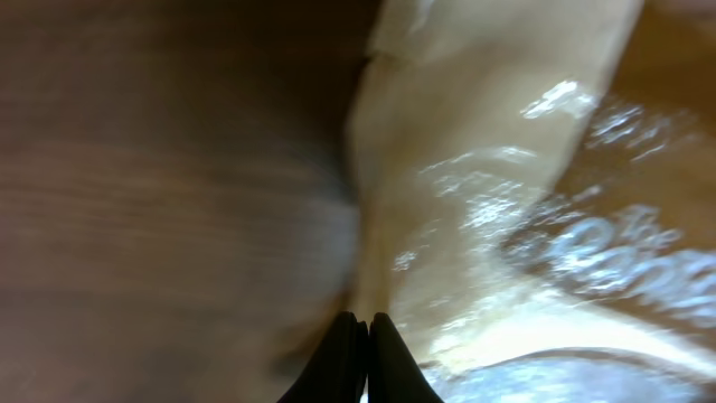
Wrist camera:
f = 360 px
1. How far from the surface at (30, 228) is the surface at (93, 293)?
about 3.7 centimetres
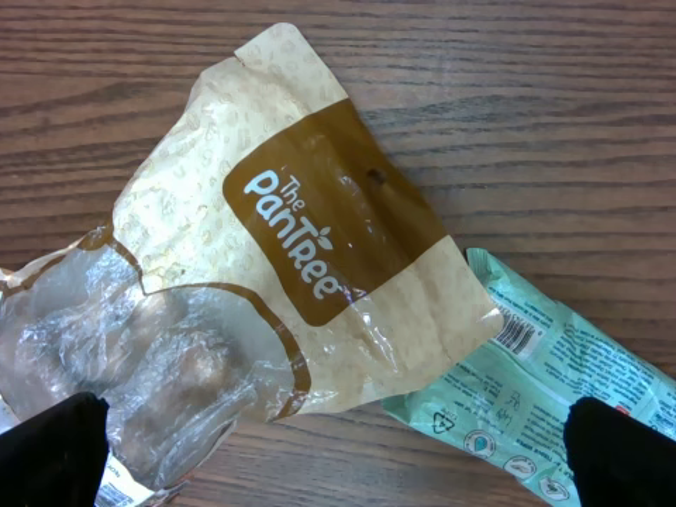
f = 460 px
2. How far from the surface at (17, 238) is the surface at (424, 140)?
about 19.9 centimetres
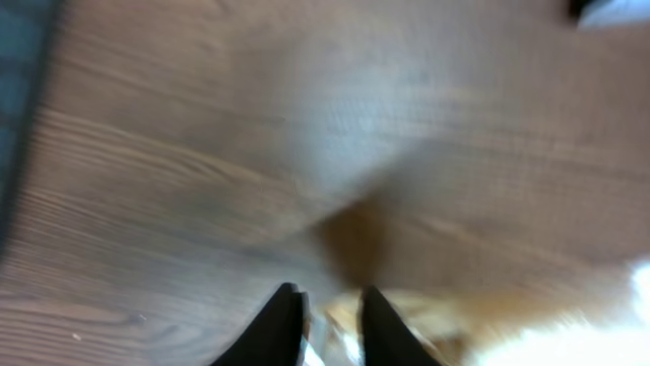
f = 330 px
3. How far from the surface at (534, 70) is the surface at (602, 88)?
about 7.4 centimetres
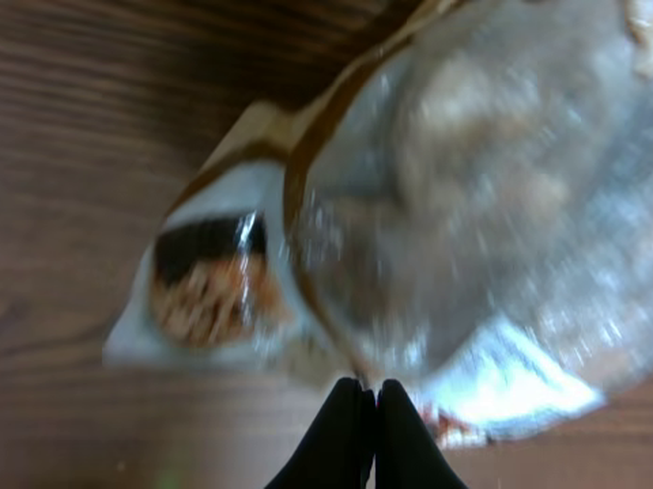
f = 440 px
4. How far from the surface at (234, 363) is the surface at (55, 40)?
about 10.3 centimetres
